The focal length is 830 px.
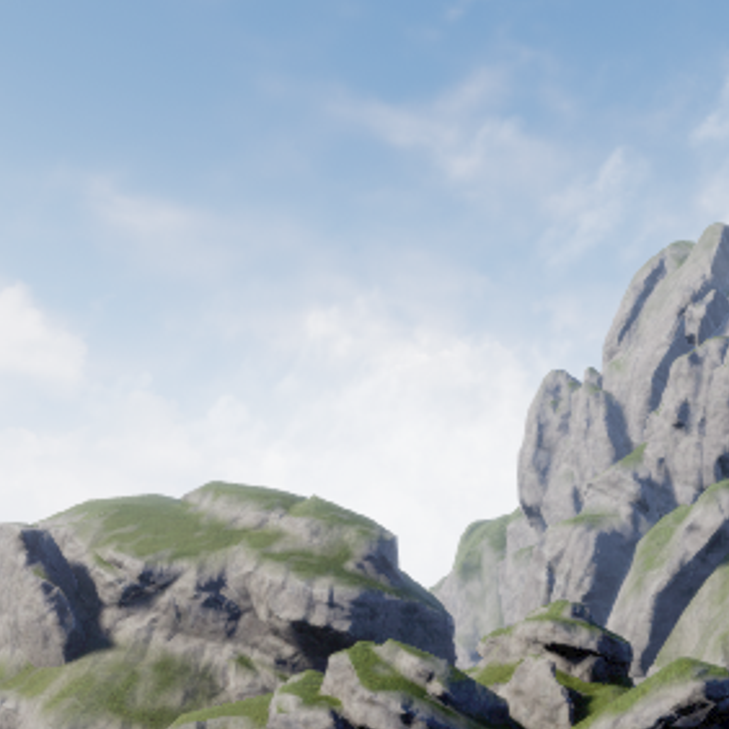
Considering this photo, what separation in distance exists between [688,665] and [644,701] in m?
3.55

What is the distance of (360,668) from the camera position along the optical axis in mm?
53161

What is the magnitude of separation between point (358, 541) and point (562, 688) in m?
30.0

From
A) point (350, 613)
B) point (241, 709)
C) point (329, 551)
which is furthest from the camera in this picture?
point (329, 551)

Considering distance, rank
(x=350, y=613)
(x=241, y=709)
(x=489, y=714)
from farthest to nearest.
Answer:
(x=350, y=613), (x=241, y=709), (x=489, y=714)

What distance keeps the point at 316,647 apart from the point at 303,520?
13191 mm

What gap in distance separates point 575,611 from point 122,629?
39021 millimetres

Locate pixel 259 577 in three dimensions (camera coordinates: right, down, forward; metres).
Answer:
(-7.80, 17.82, 78.37)

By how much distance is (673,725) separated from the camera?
50.0m

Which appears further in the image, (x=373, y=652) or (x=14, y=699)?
(x=14, y=699)

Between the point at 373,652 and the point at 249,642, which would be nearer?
the point at 373,652

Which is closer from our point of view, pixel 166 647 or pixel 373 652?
pixel 373 652

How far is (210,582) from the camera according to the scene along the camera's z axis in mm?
79914

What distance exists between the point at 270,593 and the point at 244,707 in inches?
456

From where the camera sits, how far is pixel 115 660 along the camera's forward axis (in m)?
77.4

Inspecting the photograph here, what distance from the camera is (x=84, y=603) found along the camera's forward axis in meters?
84.2

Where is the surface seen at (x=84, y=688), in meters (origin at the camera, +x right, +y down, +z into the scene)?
(-20.26, 24.43, 74.74)

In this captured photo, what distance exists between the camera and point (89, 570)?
8351cm

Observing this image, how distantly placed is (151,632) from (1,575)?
15.1m

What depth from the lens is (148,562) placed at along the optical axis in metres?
81.6

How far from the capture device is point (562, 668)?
60.8m

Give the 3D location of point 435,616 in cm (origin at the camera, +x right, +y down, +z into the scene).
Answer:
(750, 2257, 7970)

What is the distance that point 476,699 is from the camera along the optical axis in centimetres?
5298
